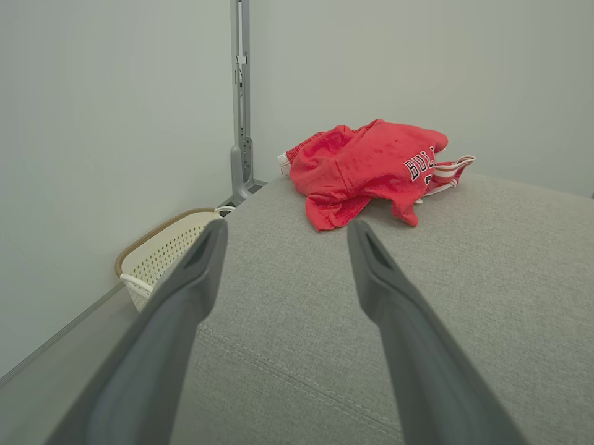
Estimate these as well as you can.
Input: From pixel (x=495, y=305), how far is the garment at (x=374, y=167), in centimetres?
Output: roughly 18.6 cm
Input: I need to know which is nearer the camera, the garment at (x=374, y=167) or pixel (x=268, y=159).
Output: the garment at (x=374, y=167)
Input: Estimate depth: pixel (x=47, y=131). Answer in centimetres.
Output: roughly 42.4 cm
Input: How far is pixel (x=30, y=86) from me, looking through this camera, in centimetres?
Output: roughly 38.6 cm
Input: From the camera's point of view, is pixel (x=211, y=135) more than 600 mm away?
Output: yes
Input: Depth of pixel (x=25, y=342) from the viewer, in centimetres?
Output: roughly 47.7 cm
